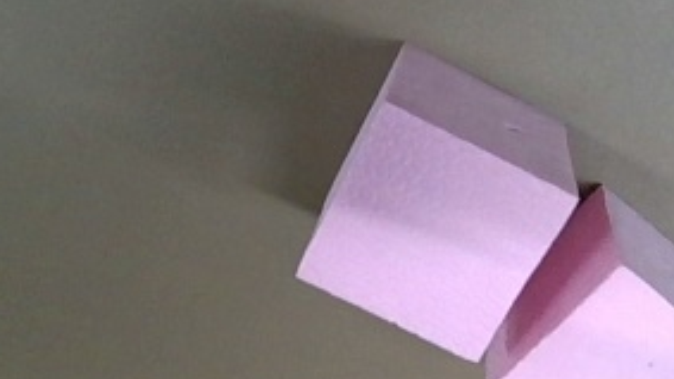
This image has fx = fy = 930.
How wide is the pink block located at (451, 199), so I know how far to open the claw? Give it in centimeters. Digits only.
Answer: 5.9
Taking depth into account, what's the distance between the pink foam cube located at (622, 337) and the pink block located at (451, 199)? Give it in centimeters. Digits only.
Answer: 6.4
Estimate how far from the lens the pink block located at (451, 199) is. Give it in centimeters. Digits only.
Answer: 25.0
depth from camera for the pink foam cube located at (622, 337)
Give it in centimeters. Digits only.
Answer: 26.0
